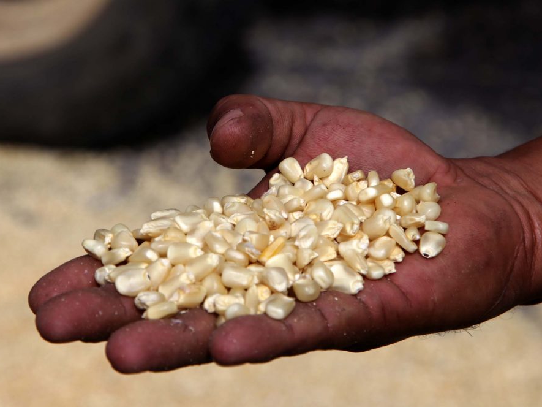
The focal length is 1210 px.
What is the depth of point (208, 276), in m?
0.417
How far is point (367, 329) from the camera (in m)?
0.404
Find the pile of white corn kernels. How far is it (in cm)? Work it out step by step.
Location: (274, 242)
Endpoints: (97, 278), (440, 209)
Size in pixels = sqrt((440 - 97)^2 + (278 - 209)^2) = 350 px
True size ≈ 12.5 cm
Depth = focal length * true size / size in pixels = 1210 * 12.5 / 350 = 43.2 cm
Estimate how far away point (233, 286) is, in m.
0.413
